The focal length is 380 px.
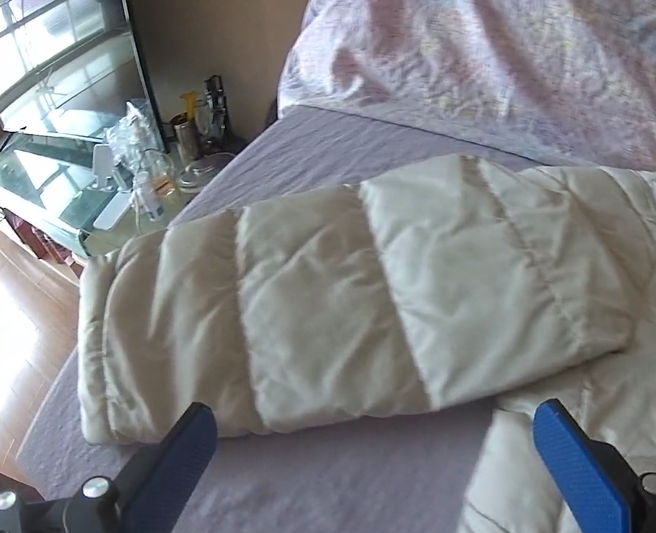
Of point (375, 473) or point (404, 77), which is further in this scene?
point (404, 77)

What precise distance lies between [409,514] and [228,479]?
102 mm

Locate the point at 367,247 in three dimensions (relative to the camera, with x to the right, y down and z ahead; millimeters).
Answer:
(26, -13, 257)

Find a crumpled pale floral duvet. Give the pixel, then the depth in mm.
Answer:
(535, 38), 298 mm

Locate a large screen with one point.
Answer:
[49, 12]

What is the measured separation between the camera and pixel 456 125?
37.6cm

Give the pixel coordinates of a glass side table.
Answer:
(87, 186)

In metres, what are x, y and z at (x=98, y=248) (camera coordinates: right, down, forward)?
(-0.553, -0.055, 0.798)

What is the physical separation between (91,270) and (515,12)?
446 millimetres

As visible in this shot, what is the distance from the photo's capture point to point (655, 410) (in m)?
0.15

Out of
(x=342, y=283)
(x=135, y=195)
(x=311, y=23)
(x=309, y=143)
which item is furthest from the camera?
(x=135, y=195)

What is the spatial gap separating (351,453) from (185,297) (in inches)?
5.41

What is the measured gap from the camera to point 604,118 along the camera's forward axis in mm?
304

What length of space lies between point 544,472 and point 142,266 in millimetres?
276

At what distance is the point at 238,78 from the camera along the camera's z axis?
73.7cm

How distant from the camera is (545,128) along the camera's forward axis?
0.34 meters

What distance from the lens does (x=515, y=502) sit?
0.463ft

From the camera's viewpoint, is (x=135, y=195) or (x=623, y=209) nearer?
(x=623, y=209)

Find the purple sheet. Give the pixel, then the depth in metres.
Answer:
(316,527), 0.168 metres

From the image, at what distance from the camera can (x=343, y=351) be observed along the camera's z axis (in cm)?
20.6

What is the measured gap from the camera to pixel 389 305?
0.23 m
